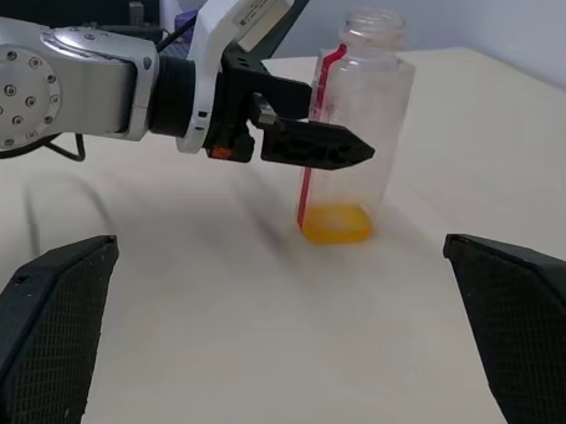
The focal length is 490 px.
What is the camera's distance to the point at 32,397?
6.1cm

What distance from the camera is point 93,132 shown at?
0.293m

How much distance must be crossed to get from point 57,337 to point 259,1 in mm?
254

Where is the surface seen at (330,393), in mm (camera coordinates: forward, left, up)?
(261, -24, -95)

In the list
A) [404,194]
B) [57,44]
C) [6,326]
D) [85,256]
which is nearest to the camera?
[6,326]

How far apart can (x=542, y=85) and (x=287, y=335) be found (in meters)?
0.643

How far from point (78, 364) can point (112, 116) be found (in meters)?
0.242

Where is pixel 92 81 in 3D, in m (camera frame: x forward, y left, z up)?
(0.271, 0.110, 0.075)

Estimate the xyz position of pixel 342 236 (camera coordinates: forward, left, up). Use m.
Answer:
(0.374, -0.044, -0.018)

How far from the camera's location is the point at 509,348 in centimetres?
8.5

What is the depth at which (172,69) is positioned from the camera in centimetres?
29.7

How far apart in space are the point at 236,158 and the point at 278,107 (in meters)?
0.045

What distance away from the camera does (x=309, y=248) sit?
0.359 metres

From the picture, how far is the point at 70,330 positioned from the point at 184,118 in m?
0.248

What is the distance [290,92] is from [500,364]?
0.272 m

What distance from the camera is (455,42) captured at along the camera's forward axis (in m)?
0.880

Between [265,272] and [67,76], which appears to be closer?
[67,76]

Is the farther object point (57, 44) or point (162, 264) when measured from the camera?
point (162, 264)

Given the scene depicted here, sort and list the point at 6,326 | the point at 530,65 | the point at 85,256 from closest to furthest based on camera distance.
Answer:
the point at 6,326 → the point at 85,256 → the point at 530,65

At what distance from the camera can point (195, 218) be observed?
369mm

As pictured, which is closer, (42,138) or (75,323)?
(75,323)

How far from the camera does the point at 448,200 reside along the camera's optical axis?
43.8 cm

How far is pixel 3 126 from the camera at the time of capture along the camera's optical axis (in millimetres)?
252
